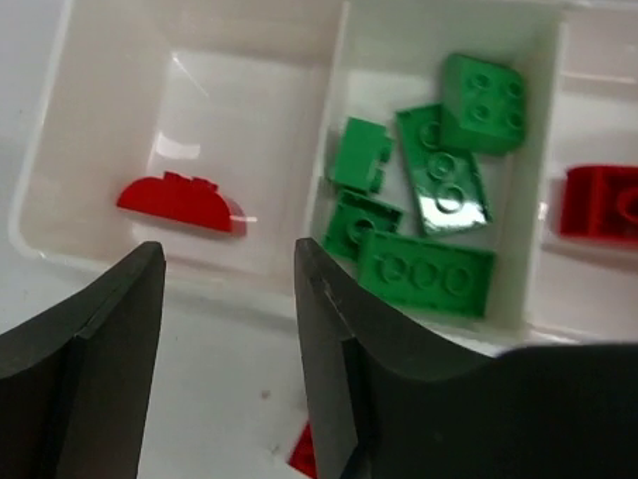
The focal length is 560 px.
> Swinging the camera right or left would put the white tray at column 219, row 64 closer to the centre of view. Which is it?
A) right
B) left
B) left
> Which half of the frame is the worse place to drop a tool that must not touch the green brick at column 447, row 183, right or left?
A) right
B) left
A) right
